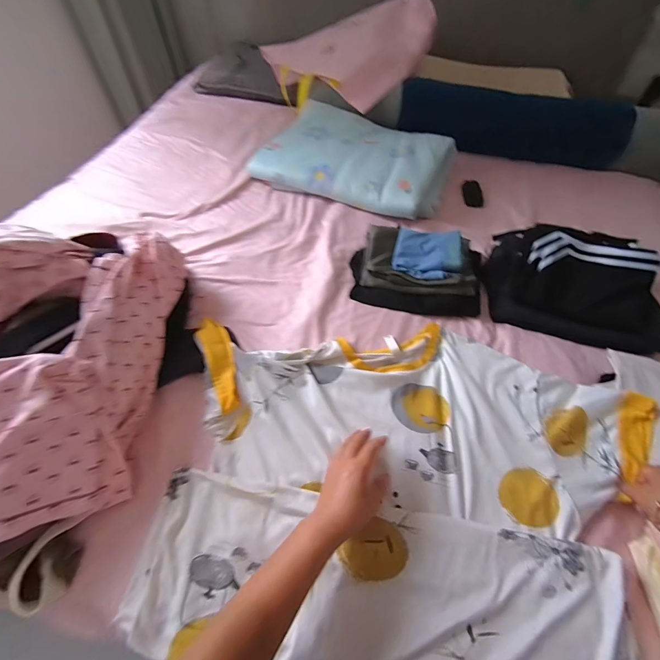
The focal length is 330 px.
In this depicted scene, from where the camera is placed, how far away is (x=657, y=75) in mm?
1252

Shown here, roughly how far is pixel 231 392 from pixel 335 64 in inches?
46.36

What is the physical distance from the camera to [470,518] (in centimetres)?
47.8

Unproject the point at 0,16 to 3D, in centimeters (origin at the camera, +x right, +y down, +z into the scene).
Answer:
(-101.0, -96.7, 102.6)

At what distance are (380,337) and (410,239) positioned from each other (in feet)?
0.827

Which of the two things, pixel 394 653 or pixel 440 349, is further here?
pixel 440 349

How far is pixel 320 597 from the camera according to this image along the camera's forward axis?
0.429 metres

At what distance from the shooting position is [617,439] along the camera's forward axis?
1.685 feet

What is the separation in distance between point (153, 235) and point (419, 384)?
579 mm

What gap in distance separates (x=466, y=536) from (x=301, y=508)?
229 millimetres

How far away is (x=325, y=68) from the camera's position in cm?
113.0

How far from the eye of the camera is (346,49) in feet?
3.557

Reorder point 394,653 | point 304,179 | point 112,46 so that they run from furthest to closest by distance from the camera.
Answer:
point 112,46, point 304,179, point 394,653

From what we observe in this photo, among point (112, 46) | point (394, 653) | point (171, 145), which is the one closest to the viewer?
point (394, 653)

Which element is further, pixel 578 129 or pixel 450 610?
pixel 578 129

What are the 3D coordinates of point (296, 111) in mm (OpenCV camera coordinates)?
(-115, -765, 1136)

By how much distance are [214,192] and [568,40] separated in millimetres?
1560

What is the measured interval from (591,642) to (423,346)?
0.436 metres

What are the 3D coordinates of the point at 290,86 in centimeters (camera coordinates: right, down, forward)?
(-13.6, -85.1, 113.5)

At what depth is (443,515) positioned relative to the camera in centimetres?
47.4

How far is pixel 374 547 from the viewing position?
0.452 metres

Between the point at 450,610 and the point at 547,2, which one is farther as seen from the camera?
the point at 547,2

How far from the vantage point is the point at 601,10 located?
114.3 cm
